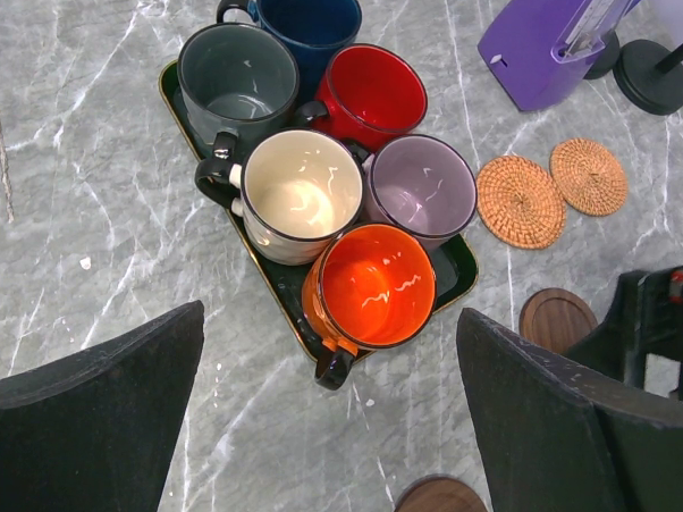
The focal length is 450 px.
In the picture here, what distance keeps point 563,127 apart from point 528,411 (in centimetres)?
52.0

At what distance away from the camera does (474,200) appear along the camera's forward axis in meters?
0.349

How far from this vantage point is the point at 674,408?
0.066 metres

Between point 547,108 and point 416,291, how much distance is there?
33.3cm

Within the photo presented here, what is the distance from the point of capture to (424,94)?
37.3 cm

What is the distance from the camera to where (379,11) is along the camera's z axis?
0.512 meters

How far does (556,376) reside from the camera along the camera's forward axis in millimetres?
86

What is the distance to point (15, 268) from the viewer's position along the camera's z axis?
34.3 cm

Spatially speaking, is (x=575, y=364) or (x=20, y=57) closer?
(x=575, y=364)

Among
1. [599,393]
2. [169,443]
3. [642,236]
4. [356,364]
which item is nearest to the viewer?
[599,393]

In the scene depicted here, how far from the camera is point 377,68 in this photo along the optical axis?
0.385 m

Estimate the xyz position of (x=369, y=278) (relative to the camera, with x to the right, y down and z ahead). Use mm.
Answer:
(24, 20, 388)

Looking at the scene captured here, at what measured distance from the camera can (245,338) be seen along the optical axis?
0.366 m

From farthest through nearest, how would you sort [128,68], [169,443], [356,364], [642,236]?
[642,236]
[128,68]
[356,364]
[169,443]

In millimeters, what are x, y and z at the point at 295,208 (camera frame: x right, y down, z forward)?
(-40, -42, 392)

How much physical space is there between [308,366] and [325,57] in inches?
9.96

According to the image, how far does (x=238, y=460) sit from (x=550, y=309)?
1.044 ft

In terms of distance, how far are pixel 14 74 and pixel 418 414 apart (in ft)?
1.511

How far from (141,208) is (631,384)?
15.64 inches

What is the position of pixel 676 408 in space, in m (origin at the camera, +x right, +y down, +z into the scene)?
(0.052, 0.023, 0.067)

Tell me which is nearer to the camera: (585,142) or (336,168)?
(336,168)

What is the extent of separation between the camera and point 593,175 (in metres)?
0.502

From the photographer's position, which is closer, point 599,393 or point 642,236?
point 599,393
